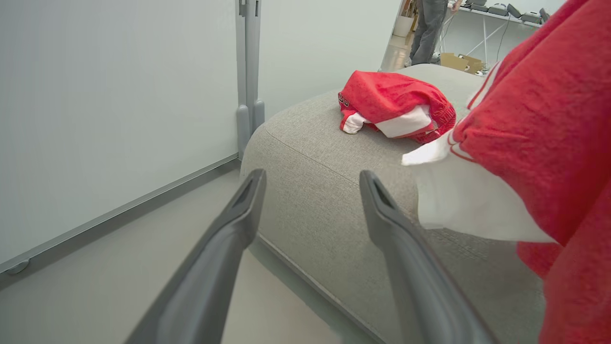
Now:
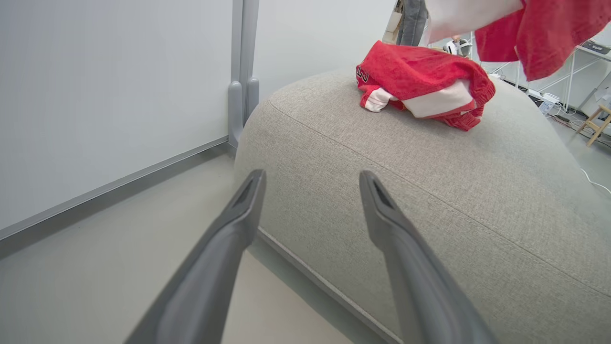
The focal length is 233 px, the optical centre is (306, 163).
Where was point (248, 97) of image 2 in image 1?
[255, 118]
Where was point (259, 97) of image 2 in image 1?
[265, 117]
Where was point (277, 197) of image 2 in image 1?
[271, 209]
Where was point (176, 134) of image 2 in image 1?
[192, 155]
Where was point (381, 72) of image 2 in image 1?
[356, 100]
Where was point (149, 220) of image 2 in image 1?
[169, 230]
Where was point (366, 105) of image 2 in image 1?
[344, 128]
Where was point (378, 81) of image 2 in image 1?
[354, 107]
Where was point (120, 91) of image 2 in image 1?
[144, 123]
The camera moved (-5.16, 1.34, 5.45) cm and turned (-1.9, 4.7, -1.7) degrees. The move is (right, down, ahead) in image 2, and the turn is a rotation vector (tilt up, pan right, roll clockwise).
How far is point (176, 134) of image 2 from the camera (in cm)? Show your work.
Match in image 1: (192, 155)
Lens distortion: small
Corrected for the turn = (192, 155) rotated by (1.9, -4.7, 1.7) degrees = (167, 143)
Parallax in x = 167 - 176 = -9 px, too small to triangulate
Depth ~ 53.8 cm
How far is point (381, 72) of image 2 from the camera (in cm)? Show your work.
Match in image 1: (356, 100)
Lens distortion: small
Corrected for the turn = (356, 100) rotated by (1.9, -4.7, 1.7) degrees = (339, 94)
Parallax in x = 339 - 381 = -42 px
Pixels from centre = 339 - 306 = 33 px
Depth = (focal length * move right - pixels from centre * move ahead) / parallax = (233 * (-5.16) - 33 * 5.45) / (-42) = (-1202.28 - 179.85) / (-42) = -1382.13 / (-42) = 32.9 cm
